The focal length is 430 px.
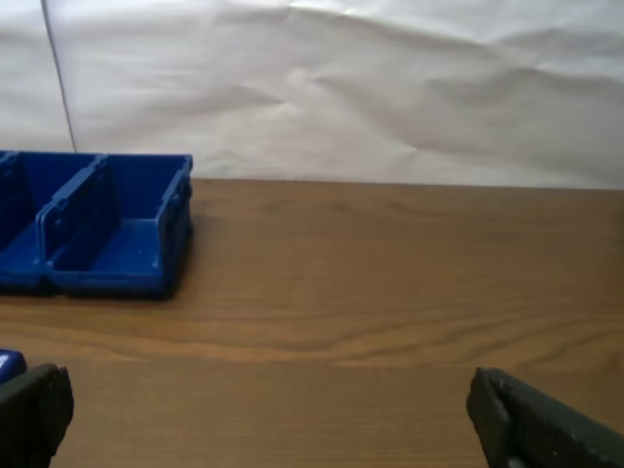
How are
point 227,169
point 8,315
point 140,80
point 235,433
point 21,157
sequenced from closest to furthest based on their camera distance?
point 235,433
point 8,315
point 21,157
point 140,80
point 227,169

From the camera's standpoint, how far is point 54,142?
1.846ft

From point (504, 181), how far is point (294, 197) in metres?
0.307

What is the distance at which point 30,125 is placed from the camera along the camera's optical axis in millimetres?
550

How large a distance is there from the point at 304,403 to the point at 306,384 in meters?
0.016

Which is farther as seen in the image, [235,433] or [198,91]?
[198,91]

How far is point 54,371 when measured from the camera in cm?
8.6

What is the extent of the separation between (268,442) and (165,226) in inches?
7.71

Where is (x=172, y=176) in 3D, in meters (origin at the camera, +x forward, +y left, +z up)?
(0.463, 0.155, 0.064)

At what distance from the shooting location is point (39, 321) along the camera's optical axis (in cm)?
33.7

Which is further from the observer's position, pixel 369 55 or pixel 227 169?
pixel 227 169

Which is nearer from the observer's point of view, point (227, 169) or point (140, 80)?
point (140, 80)

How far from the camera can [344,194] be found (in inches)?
23.39

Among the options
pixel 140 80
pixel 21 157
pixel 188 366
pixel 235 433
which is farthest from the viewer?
pixel 140 80

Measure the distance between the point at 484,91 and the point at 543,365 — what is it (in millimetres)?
368

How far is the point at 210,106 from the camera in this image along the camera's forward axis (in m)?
0.557

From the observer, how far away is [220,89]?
0.547 meters

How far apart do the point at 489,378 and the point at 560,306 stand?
0.371 meters

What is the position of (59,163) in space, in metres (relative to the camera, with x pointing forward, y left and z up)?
(0.450, 0.279, 0.078)

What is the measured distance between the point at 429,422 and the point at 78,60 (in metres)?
0.554

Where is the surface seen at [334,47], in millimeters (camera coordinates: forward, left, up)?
(534, -27, 229)

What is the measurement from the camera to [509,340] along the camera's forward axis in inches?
14.43

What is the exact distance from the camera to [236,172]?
23.85 inches
